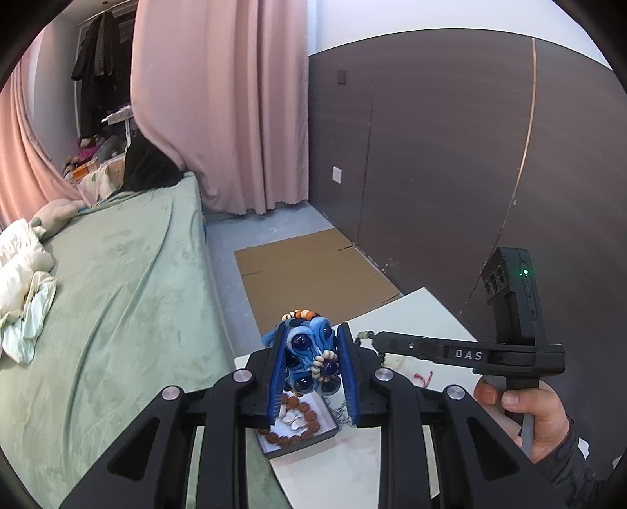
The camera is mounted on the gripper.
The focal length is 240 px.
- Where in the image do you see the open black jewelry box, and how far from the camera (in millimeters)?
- (x=301, y=426), 296 mm
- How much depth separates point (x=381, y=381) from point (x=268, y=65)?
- 989 mm.
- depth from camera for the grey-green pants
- Not found.
